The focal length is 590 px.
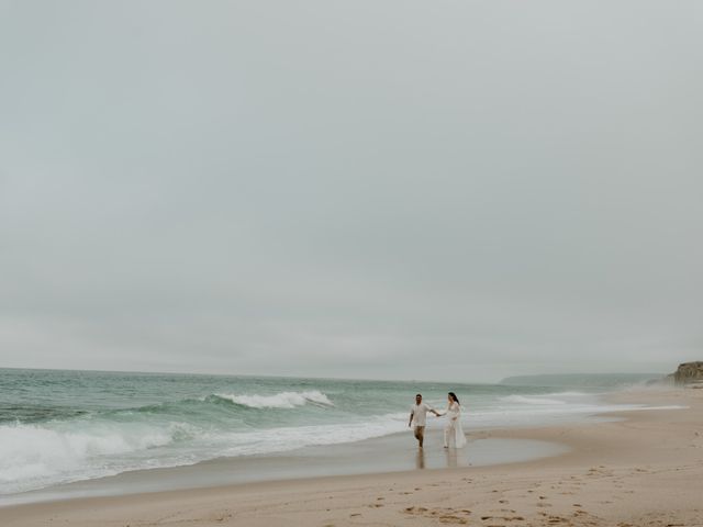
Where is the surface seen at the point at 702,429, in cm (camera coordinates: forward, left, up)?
(1938, -1156, -548)

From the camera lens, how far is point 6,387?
177 ft

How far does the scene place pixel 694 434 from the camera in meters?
18.0

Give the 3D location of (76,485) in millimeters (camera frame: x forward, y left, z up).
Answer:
(11516, 5385, -4353)

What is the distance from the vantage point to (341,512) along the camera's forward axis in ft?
25.2

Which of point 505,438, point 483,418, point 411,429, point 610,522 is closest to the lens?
point 610,522

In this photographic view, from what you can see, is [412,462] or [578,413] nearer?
[412,462]

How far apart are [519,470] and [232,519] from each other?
649 centimetres

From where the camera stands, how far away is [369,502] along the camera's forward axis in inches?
328

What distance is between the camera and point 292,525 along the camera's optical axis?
7098mm

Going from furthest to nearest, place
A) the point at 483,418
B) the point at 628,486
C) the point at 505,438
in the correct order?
the point at 483,418 > the point at 505,438 > the point at 628,486

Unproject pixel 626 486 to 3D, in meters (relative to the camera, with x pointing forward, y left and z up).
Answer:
(8.90, -4.16, -3.38)

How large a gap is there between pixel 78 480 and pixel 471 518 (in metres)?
8.92

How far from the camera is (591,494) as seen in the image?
8320 millimetres

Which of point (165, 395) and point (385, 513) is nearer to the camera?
point (385, 513)

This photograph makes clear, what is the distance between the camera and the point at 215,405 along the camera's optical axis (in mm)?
31688

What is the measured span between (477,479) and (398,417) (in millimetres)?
21075

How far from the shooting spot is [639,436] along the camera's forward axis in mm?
18422

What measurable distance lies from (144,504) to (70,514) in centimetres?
105

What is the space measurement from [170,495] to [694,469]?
30.7 feet

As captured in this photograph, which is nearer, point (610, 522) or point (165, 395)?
point (610, 522)

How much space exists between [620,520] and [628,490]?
82.2 inches

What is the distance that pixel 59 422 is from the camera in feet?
65.4
